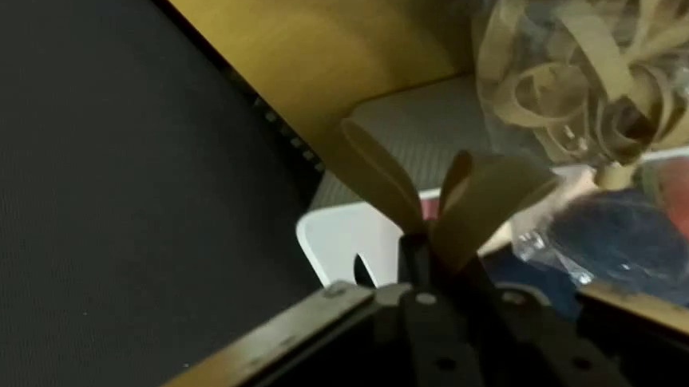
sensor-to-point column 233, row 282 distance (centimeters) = 47.8
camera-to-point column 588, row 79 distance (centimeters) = 27.5
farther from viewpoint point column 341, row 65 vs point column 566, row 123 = point column 341, row 65
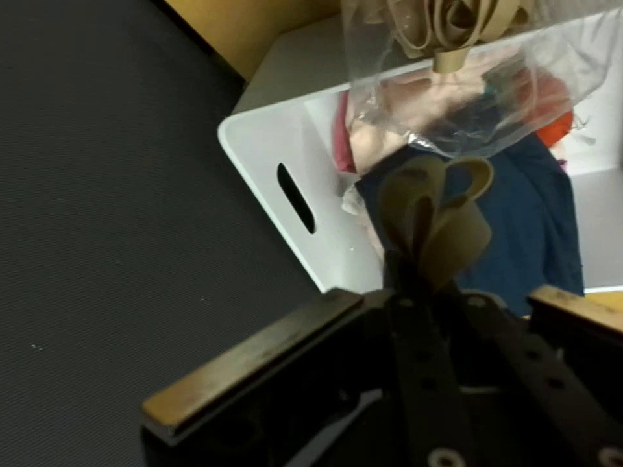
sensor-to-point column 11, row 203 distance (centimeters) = 37.7
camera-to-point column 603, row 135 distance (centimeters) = 49.7
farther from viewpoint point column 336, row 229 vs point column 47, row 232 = point column 336, row 229
